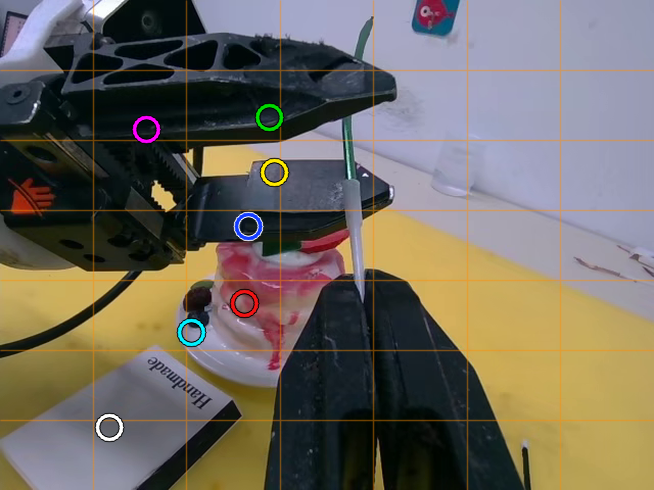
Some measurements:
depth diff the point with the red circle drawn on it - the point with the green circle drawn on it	14.4 cm
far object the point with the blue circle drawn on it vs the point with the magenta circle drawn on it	the point with the blue circle drawn on it
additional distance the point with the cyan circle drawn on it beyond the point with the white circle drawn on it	5.6 cm
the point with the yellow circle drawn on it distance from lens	15.6 cm
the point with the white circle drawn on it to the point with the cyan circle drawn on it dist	6.9 cm
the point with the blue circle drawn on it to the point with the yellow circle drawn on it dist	2.6 cm
